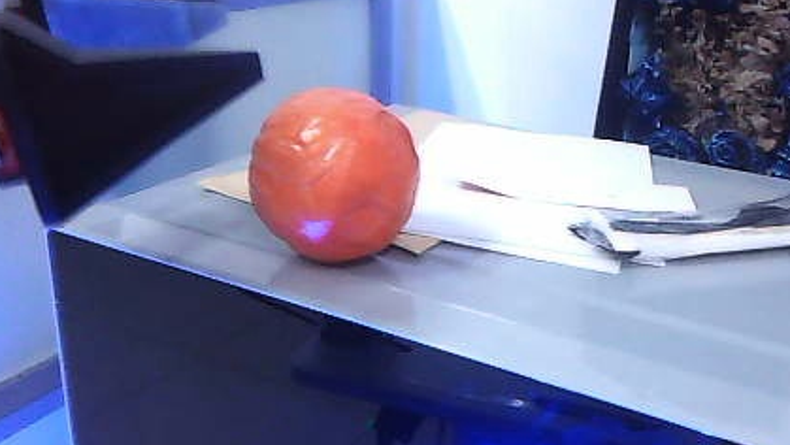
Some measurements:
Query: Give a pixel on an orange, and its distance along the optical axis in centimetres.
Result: x=334, y=172, 35.5 cm
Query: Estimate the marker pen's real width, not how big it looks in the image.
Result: This image doesn't seem to have a marker pen in it.
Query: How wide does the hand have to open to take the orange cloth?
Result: This photo doesn't show any orange cloth.
